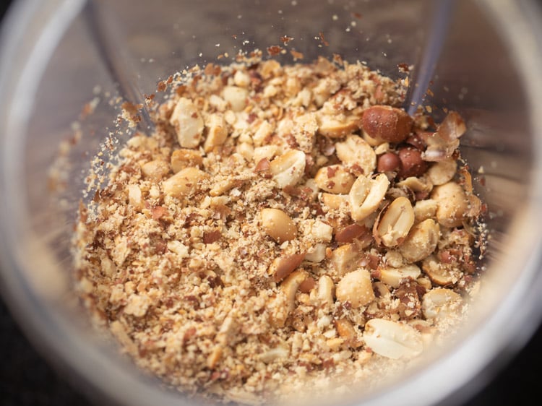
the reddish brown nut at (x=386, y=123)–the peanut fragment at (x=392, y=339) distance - 52 mm
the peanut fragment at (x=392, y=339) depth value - 189 mm
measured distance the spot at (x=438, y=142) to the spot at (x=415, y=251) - 28 mm
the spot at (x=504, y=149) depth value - 186 mm
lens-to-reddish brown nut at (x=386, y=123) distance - 200 mm
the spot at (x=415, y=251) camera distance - 197 mm
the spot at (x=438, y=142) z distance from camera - 203 mm
